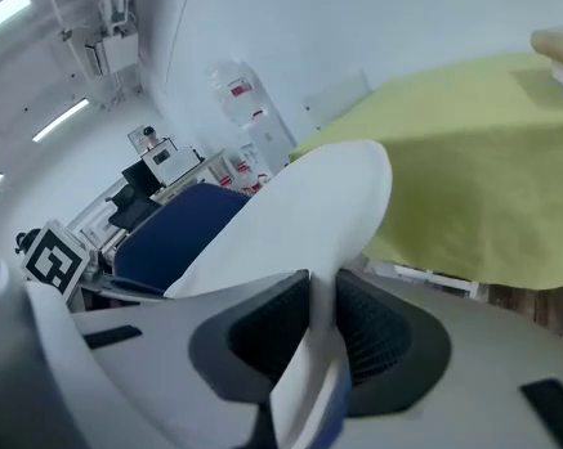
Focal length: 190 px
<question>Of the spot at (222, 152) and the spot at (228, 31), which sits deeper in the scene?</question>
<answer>the spot at (222, 152)</answer>
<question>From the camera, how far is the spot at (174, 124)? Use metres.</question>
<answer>about 3.962 m</answer>
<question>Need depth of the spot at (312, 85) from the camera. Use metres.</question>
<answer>about 0.946 m</answer>
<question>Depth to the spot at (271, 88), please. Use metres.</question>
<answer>about 1.198 m</answer>
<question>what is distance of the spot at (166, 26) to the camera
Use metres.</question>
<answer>about 1.545 m</answer>
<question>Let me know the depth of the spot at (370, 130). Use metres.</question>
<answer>about 0.281 m</answer>
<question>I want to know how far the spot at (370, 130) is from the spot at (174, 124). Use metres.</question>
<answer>about 4.994 m</answer>
